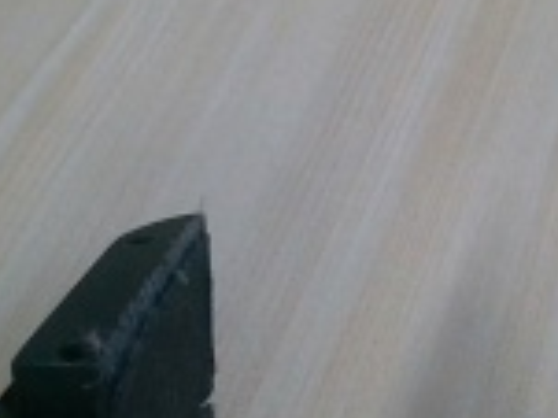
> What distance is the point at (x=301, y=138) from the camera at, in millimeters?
Approx. 189 mm
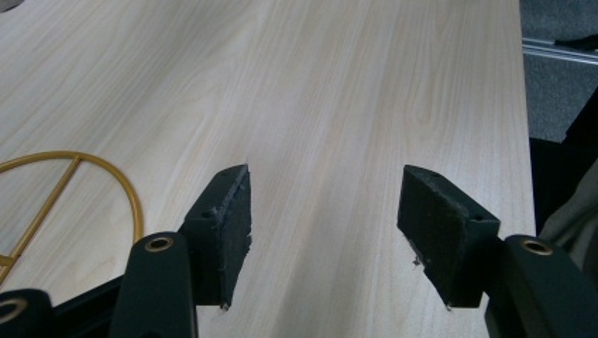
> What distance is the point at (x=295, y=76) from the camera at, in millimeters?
Approx. 250 mm
